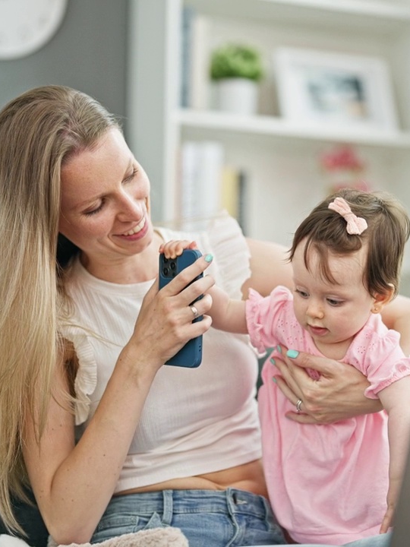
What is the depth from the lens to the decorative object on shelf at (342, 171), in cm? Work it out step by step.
Opposite edges: (320, 168), (366, 168)
Real size across the line of sight: about 17.3 cm
Size in pixels = 366 - 320 = 46 px
Focal length: about 880 px
Depth = focal length * real size / size in pixels = 880 * 17.3 / 46 = 331.0 cm
